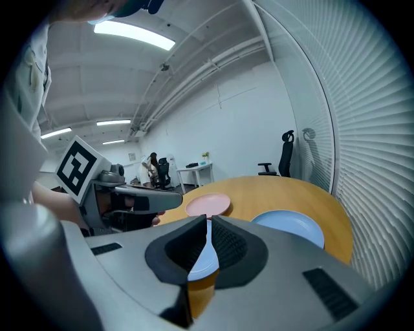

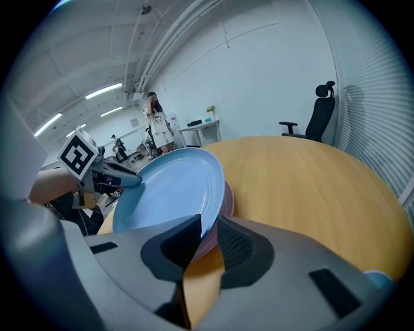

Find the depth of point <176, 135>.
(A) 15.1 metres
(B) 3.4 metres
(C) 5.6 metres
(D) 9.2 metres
(B)
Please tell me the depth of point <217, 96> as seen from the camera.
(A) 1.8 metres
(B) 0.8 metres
(A)
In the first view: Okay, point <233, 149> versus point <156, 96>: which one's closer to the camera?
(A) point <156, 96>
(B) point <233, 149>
(B)
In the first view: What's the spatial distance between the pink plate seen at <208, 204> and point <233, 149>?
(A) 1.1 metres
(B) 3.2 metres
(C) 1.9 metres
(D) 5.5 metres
(C)
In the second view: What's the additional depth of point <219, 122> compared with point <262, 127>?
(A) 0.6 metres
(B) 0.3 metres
(A)
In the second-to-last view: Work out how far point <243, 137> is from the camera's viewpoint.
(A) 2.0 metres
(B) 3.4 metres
(A)
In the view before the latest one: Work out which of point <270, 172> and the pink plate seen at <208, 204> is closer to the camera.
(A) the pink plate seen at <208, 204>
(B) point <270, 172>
(A)
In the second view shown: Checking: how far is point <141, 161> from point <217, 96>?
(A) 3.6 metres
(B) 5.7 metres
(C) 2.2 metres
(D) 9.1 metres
(A)
